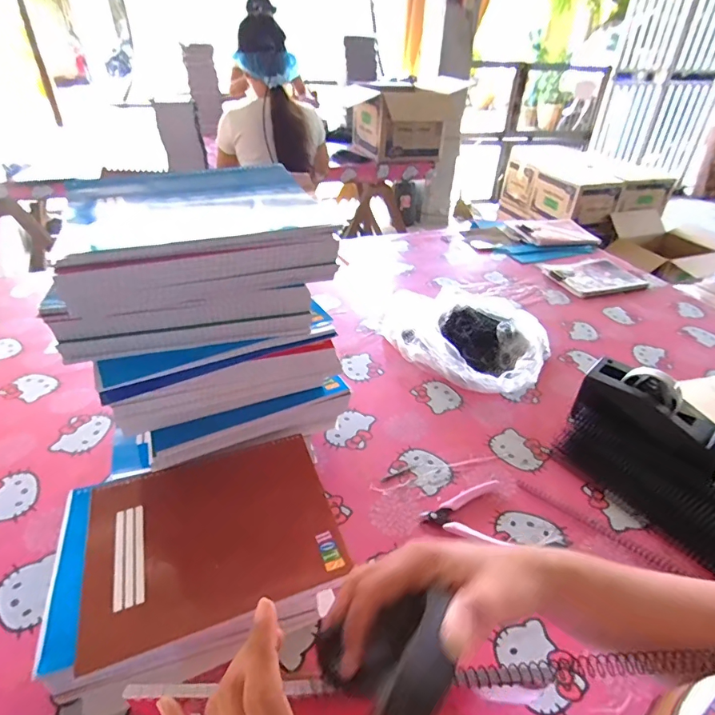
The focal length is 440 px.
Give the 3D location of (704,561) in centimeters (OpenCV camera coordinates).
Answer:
(41.6, 24.4, 53.3)

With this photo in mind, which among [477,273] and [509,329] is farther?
[477,273]

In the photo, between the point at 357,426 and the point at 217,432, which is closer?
the point at 217,432

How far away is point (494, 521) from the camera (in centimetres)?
57.7

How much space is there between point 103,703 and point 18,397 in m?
0.524

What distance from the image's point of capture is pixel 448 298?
957 millimetres

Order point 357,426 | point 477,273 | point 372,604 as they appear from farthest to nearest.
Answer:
1. point 477,273
2. point 357,426
3. point 372,604

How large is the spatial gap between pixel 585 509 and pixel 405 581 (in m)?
0.445

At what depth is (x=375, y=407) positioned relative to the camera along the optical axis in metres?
0.741

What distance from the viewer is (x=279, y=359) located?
0.512 m

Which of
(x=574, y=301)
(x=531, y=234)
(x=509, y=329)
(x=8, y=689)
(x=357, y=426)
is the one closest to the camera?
(x=8, y=689)

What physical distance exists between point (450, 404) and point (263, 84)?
131.5 cm

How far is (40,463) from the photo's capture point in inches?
24.69

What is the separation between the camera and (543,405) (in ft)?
2.472

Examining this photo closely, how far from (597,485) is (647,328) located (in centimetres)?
51.7

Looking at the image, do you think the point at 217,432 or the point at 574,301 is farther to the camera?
the point at 574,301

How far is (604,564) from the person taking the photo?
297mm

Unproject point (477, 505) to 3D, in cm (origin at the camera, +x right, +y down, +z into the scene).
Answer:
(16.0, 19.7, 59.3)

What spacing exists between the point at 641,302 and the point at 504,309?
15.74 inches

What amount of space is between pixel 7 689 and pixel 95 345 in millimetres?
329

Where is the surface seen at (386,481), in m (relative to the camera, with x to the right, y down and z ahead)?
(0.041, 0.175, 0.625)

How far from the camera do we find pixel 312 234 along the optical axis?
43.1 cm

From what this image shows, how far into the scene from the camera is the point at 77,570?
0.437 metres
